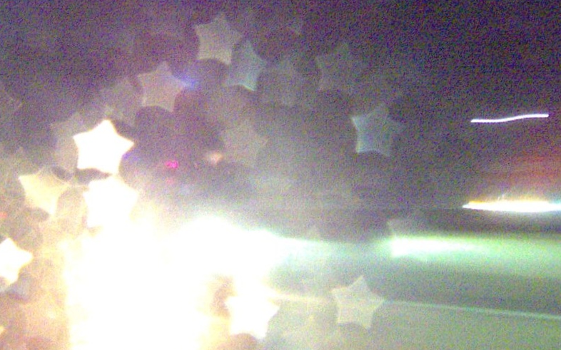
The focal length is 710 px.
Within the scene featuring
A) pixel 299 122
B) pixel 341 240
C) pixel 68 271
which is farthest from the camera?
pixel 299 122

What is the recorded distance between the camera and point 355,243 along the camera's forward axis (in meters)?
12.1

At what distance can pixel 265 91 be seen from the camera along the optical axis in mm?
56470

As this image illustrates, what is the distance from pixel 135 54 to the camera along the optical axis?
64.5m

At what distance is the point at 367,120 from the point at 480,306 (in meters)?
35.8

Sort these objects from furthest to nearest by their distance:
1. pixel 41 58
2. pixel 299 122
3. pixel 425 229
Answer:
pixel 41 58
pixel 299 122
pixel 425 229

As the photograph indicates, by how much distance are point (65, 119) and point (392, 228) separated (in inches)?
2342

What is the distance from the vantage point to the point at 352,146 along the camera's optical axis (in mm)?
46172

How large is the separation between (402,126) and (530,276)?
3354 cm

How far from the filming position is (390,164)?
148 feet

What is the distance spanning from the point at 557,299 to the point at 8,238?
7295 mm

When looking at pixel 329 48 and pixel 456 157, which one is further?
pixel 329 48

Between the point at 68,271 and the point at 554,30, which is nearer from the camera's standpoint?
the point at 68,271

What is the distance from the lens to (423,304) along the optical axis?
9.96 metres

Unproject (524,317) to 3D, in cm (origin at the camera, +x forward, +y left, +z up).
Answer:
(903, -283, -165)

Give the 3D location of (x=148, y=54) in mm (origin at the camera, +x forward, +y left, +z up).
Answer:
(65415, 12274, 10938)

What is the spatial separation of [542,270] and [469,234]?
3.57 feet

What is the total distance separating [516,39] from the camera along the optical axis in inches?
2116

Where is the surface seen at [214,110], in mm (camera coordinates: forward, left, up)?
(58166, 5436, 5183)

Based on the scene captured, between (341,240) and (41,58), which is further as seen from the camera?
(41,58)

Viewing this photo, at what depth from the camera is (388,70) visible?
49392 mm

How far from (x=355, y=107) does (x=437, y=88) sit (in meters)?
7.83

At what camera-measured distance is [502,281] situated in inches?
423
